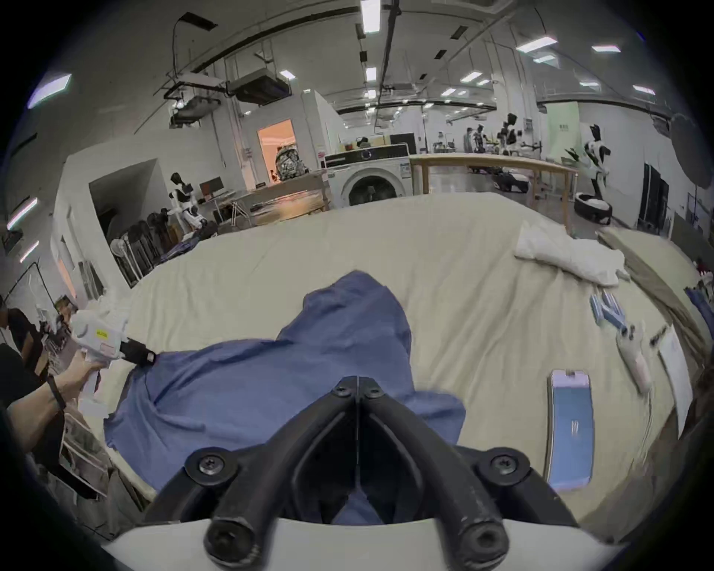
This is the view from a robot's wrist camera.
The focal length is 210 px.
Going by depth from the camera, is the spot at [212, 191] the nearer one relative to the spot at [343, 293]?
=> no
i need the depth for the spot at [376, 166]
Measure in metres.
=> 1.31 meters
distance from the spot at [488, 149] to the spot at [387, 158] (metres)?
=> 5.81 meters
Does the gap between the lens and the spot at [193, 163] exceed 2 meters?
=> yes
depth of the spot at [387, 158]
Measure in metres.
=> 1.27 meters
How far off is the spot at [488, 149] from whoever took this picture (metres)?
=> 4.57 meters
Report the depth value at the spot at [192, 151]. Measure in metres.
=> 3.73 meters
